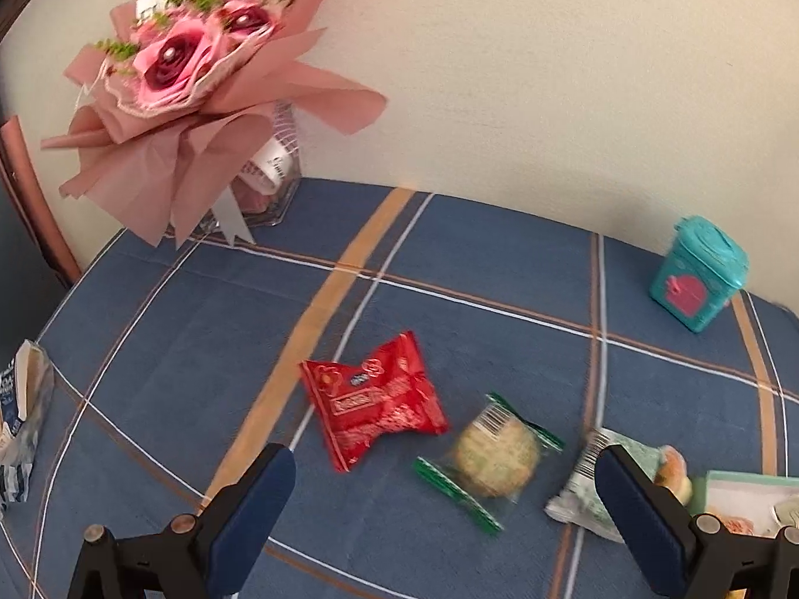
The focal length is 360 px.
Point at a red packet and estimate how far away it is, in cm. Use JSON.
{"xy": [380, 396], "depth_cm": 20.3}
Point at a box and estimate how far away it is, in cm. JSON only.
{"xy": [703, 271], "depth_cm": 25.6}
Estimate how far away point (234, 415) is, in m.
0.228
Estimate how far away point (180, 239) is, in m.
0.225
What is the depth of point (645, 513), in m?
0.073
